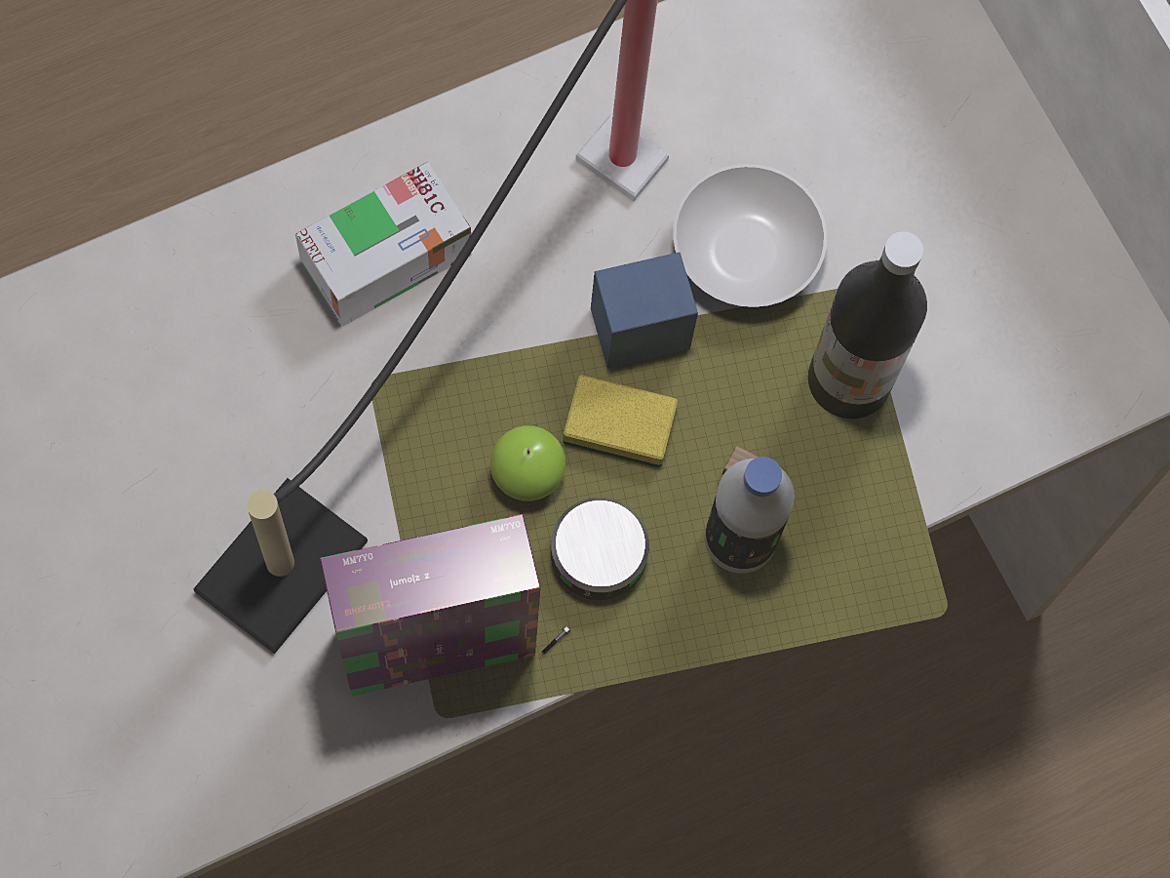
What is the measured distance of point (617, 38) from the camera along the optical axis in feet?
7.464

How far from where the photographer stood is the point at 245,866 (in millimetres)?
2827

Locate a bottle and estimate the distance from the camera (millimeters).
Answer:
[749,514], 1979 millimeters

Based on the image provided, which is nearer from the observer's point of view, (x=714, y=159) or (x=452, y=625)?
(x=452, y=625)

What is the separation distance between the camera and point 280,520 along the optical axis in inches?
76.94

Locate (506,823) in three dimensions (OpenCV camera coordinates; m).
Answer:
(-0.092, 0.453, 2.853)

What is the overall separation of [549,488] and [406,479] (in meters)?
0.133

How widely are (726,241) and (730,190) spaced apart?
4.6 cm

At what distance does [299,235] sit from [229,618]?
0.341 meters

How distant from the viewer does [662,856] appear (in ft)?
9.345

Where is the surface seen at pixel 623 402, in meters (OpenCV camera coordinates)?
(0.034, -0.032, 2.134)

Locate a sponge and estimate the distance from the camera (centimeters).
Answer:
[619,420], 212.9 centimeters

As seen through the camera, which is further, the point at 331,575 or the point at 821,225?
the point at 821,225

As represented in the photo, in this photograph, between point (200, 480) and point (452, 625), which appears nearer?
point (452, 625)

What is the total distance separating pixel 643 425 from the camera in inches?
83.79

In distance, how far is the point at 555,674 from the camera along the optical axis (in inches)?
81.98

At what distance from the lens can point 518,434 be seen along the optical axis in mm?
2091

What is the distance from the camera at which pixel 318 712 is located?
206.5 cm

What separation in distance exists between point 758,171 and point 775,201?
0.112ft
